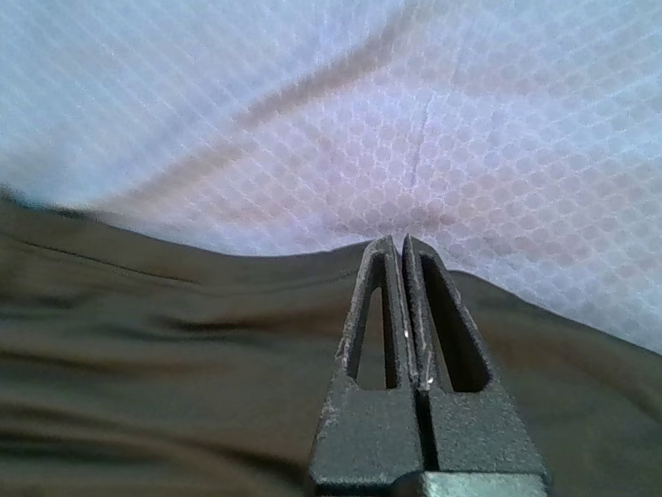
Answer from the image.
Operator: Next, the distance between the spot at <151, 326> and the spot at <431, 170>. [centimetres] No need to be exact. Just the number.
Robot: 15
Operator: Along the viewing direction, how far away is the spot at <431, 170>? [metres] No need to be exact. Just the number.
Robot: 0.20
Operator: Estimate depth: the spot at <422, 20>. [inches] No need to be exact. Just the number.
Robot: 7
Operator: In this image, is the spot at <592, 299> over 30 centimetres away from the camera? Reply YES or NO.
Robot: NO.
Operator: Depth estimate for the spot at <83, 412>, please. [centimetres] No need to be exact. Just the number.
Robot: 23
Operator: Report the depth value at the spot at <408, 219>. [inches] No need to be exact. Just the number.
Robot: 8
